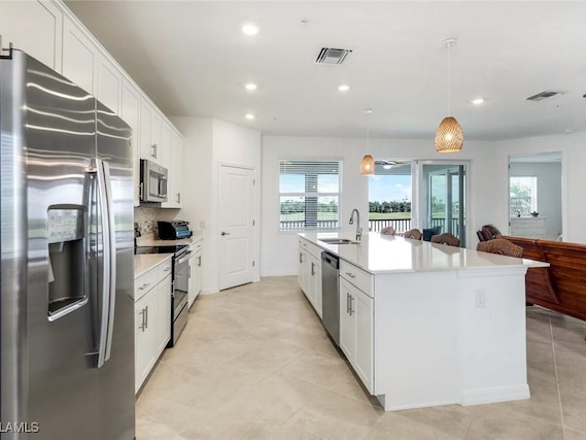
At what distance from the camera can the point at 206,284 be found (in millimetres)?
5192

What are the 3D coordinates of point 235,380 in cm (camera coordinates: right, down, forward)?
(-43, 121, 248)

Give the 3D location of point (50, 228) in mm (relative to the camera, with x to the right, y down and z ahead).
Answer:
(-762, 26, 1050)

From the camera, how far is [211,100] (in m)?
4.42

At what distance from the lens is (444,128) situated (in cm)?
285

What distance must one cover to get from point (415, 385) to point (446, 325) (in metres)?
0.44

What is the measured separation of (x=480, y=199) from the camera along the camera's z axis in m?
7.15

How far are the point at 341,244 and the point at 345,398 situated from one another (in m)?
1.63

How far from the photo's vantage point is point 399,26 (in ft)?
8.47

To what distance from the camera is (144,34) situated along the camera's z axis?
274cm

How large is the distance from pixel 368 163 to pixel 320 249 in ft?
6.23

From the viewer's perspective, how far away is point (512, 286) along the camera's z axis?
2.22 meters

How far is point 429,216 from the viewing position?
7254 millimetres

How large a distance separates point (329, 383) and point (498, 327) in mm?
1241

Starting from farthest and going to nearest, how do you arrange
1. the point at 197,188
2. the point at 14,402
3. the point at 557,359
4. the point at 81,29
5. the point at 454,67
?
the point at 197,188 → the point at 454,67 → the point at 557,359 → the point at 81,29 → the point at 14,402

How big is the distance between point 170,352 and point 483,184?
7.01 metres

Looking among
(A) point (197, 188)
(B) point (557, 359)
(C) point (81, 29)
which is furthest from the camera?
(A) point (197, 188)

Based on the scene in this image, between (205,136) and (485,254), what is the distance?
4.25 m

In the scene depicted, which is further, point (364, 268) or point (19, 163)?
point (364, 268)

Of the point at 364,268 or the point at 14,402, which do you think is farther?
the point at 364,268

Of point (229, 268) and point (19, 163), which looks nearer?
point (19, 163)

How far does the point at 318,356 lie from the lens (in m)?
2.89

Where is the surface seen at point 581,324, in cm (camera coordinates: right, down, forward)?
(324, 117, 365)
